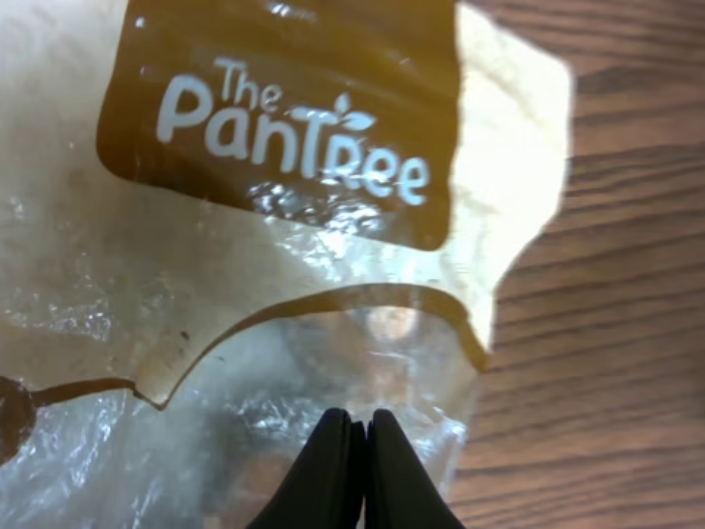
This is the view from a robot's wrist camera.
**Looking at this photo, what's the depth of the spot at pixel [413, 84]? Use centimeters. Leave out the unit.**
11.0

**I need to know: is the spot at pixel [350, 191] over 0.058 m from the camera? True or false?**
True.

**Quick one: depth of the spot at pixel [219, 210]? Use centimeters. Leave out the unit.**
9.9

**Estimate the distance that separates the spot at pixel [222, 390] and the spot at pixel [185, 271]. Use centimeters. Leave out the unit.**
2.8

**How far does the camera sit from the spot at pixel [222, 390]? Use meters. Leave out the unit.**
0.107

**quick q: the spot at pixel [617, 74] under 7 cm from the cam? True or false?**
False.

